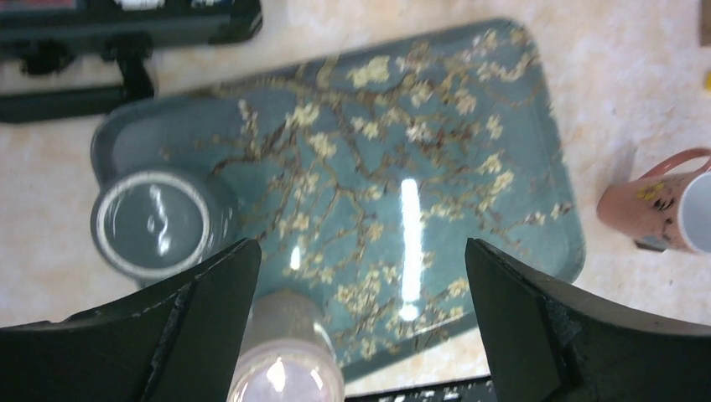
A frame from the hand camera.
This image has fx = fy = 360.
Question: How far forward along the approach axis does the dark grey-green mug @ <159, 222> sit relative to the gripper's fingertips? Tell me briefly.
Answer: 6.6 centimeters.

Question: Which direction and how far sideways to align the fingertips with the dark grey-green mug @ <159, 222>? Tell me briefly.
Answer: Just about 13.8 centimeters left.

